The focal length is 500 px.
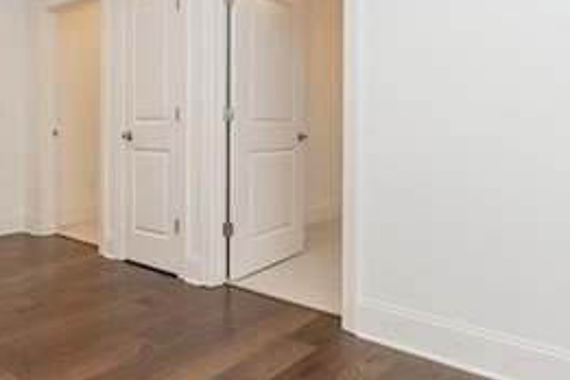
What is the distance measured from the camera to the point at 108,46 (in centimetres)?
339

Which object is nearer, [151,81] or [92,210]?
[151,81]

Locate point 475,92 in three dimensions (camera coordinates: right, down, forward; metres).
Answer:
(0.74, -0.40, 2.01)

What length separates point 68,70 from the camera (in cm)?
436

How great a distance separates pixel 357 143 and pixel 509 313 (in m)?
0.91

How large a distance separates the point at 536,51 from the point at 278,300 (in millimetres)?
1767

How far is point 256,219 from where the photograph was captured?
3.29 metres

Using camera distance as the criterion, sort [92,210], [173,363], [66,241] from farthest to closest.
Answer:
1. [92,210]
2. [66,241]
3. [173,363]

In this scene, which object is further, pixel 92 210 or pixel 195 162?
pixel 92 210

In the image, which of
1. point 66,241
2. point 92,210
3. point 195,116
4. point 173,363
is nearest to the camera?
point 173,363

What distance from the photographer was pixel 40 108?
420cm

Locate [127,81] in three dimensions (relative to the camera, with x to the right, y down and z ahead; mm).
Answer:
(-1100, -767, 3327)

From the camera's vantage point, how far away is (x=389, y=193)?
2284mm

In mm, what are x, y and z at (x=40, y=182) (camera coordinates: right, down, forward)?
(-2146, -100, 4260)

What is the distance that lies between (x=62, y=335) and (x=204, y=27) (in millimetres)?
1778

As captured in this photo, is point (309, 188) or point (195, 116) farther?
point (309, 188)

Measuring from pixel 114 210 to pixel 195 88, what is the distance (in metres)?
1.19

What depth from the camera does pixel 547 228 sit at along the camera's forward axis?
1928 mm

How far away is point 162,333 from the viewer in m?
2.39

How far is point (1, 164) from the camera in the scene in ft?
13.9

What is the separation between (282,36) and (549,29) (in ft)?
6.01

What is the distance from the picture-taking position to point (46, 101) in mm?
4203

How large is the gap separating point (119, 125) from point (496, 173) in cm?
250
